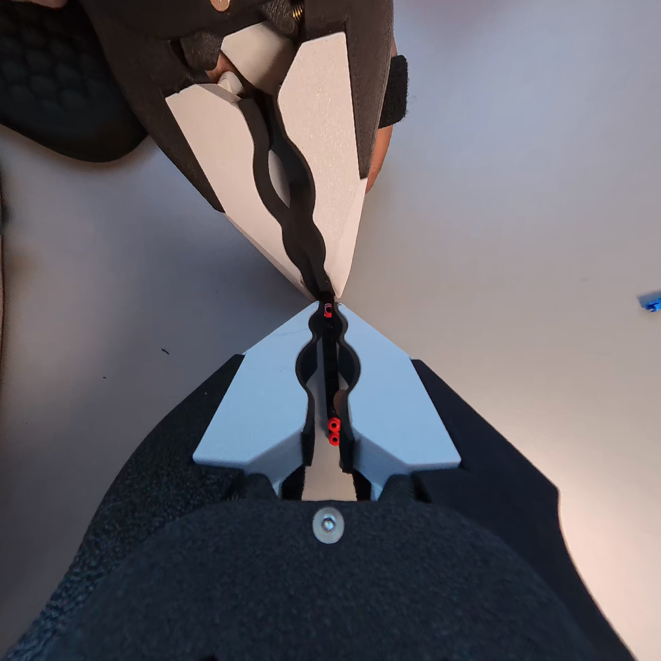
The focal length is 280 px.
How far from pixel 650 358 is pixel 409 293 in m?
0.127

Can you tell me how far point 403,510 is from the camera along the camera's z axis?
0.051 m

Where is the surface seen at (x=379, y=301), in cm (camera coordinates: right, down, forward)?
(2.8, -1.7, 16.0)

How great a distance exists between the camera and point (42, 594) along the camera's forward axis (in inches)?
7.34

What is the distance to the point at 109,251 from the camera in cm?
17.9

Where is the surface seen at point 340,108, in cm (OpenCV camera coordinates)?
(0.3, -7.5, 9.4)

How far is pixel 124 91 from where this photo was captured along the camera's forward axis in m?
0.096

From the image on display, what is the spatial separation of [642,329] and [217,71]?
0.231 metres

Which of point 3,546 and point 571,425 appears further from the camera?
point 3,546

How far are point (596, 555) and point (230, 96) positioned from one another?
0.274m

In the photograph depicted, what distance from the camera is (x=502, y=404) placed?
153 millimetres

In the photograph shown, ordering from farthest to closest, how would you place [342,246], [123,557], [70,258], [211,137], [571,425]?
[70,258] → [571,425] → [342,246] → [211,137] → [123,557]

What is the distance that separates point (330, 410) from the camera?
6.31 inches

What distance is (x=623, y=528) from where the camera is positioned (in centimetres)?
14.6

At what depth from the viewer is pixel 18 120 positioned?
6.58 inches

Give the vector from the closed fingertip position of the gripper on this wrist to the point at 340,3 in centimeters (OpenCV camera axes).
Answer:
(0.3, -7.8, -7.5)

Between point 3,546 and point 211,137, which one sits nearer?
point 211,137

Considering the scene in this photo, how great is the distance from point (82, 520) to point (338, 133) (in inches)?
10.62

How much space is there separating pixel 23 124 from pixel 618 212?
1.123ft

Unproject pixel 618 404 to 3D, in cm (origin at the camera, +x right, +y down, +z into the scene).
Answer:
(15.1, 3.9, 14.6)

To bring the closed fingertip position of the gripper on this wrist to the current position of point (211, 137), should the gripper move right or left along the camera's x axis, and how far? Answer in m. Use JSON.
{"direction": "left", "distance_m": 0.044}

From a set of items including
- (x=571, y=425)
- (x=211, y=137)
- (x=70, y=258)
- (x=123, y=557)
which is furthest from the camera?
(x=70, y=258)

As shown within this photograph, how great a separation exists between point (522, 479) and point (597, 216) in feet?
0.526

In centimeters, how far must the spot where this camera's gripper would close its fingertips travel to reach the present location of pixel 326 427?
7.3

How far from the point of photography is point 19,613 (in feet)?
0.618

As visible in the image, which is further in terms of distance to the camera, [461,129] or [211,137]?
[461,129]

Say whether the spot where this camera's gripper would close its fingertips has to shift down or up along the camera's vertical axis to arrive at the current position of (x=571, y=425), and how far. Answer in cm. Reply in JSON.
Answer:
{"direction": "down", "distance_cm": 6.5}
